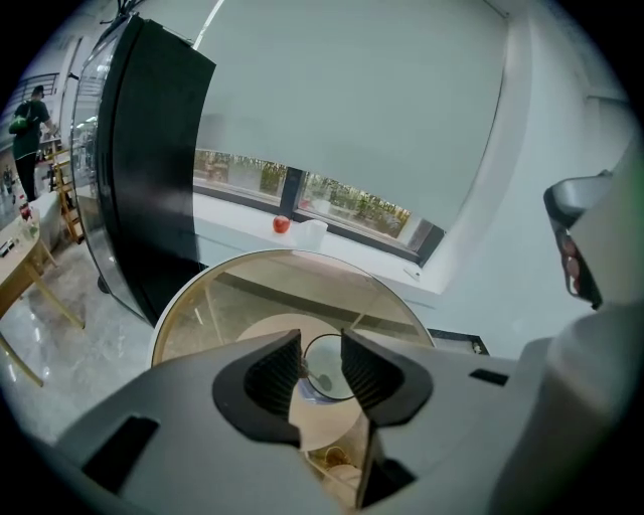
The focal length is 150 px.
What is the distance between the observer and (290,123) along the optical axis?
543 millimetres

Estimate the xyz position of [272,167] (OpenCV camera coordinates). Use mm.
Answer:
(-335, -591, 889)

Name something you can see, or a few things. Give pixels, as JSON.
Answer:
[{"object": "spoon", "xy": [322, 380]}, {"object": "cup", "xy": [338, 353]}]

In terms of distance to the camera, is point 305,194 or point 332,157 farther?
point 305,194

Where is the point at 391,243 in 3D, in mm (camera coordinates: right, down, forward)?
(453, -84, 944)

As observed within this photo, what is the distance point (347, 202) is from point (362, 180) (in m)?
0.291

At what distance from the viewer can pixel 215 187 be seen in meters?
0.844

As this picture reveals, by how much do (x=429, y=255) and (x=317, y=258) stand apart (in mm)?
803

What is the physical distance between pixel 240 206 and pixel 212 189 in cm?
25.7

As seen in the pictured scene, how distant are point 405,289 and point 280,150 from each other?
911 mm

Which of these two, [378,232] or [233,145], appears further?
[378,232]

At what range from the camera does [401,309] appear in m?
0.429

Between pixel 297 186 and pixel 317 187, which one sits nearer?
pixel 297 186

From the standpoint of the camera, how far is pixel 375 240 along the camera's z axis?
2.987 ft

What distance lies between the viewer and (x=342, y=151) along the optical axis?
59.7 centimetres

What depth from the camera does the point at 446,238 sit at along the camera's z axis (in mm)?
764

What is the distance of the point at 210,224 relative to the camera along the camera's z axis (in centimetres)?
60.3

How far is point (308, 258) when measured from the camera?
51.3cm
